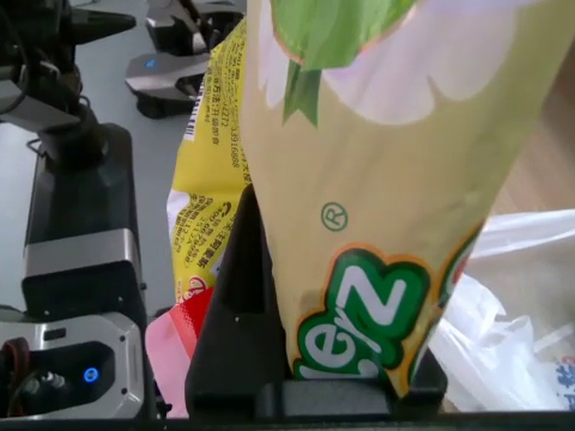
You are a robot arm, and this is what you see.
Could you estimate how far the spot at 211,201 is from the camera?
The camera is separated from the spot at 211,201 by 11.1 cm.
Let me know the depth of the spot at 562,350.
Along the camera's viewing axis, the spot at 562,350 is 45.0 cm out.
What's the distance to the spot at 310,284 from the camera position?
Looking through the camera, the spot at 310,284 is about 6.5 cm away.
